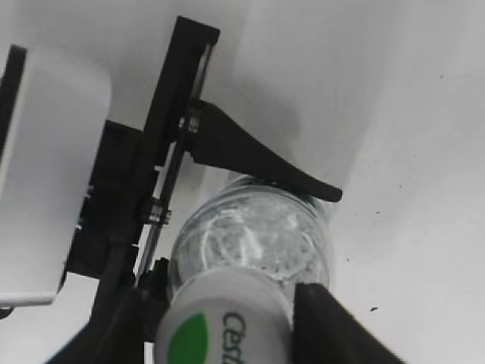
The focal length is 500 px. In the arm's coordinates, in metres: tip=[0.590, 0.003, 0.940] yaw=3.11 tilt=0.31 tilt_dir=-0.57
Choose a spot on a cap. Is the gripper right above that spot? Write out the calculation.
Cap: at (221, 360)
Where the gripper would land: (218, 322)
Gap right in the picture ≈ 0.004 m
Gap up in the picture ≈ -0.002 m
Picture right, in the arm's axes = (cos(yaw), sin(yaw)) = (cos(3.11), sin(3.11)) = (-1.000, 0.032)
Picture up, in the arm's axes = (-sin(yaw), cos(yaw)) = (-0.032, -1.000)
Move = gap right × picture right + gap up × picture up = 0.004 × (-1.000, 0.032) + (-0.002) × (-0.032, -1.000) = (-0.004, 0.002) m
Target = tip + move = (0.590, 0.003) + (-0.004, 0.002) = (0.586, 0.005) m
Length of the move = √((-0.004)² + 0.002²) = 0.004 m
Lined up (within 0.02 m)? 0.004 < 0.02, so yes
